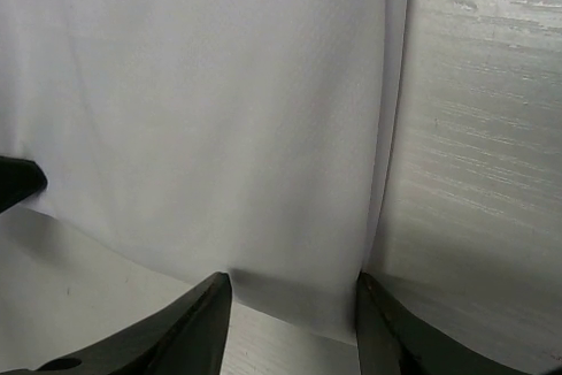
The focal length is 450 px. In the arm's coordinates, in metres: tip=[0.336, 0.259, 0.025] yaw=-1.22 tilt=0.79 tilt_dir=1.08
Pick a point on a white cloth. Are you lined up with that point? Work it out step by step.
White cloth: at (200, 99)
Where the gripper would land if it went straight down: (304, 276)
Gap right in the image ≈ -0.046 m
Gap up in the image ≈ 0.056 m
Image right, in the arm's axes = (cos(yaw), sin(yaw)) = (cos(-1.22), sin(-1.22)) = (0.344, -0.939)
Image up, in the arm's axes = (-sin(yaw), cos(yaw)) = (0.939, 0.344)
Move = gap right · image right + gap up · image up = -0.046 · (0.344, -0.939) + 0.056 · (0.939, 0.344) = (0.037, 0.062) m
Target = tip + move = (0.336, 0.259) + (0.037, 0.062) = (0.373, 0.321) m
Distance to move = √(0.037² + 0.062²) = 0.072 m
Lined up (within 0.02 m)? 0.072 ≥ 0.02, so no
